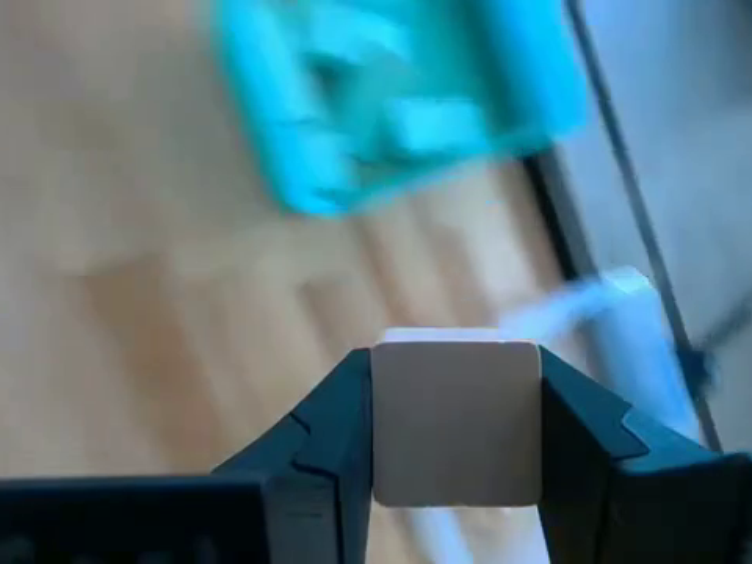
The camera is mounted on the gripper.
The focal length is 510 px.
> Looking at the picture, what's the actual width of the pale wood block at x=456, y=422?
2.8 centimetres.
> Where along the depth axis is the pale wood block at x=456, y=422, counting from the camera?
8.7 centimetres.
